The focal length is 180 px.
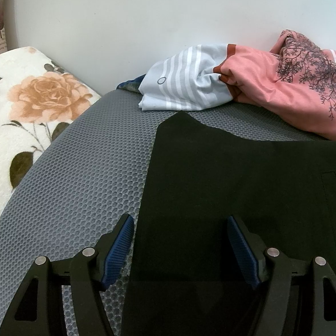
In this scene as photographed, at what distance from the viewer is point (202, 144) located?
0.496 ft

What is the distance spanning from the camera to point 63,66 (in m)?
0.384

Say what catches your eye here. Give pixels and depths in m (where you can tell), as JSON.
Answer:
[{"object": "grey mesh mat", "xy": [78, 163]}, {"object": "floral pillow", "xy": [2, 126]}, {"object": "black pants", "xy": [250, 183], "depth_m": 0.126}]

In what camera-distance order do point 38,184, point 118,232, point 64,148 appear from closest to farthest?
point 118,232 → point 38,184 → point 64,148

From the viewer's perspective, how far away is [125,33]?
0.305 metres

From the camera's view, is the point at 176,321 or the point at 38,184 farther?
the point at 38,184

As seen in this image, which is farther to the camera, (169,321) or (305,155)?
(305,155)

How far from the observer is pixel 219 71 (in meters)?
0.221

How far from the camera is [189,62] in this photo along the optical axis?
23.7 centimetres

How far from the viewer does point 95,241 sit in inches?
4.78

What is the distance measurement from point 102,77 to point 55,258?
1.412 feet

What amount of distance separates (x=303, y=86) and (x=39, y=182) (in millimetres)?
374

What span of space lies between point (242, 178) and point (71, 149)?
7.73 inches

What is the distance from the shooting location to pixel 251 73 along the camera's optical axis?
0.202 m

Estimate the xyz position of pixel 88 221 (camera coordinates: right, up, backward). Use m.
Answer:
(-0.068, -0.044, -0.133)

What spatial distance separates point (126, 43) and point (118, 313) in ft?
1.489

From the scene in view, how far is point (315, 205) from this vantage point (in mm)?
103

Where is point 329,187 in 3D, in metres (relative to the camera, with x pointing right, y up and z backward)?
(0.142, -0.017, -0.106)
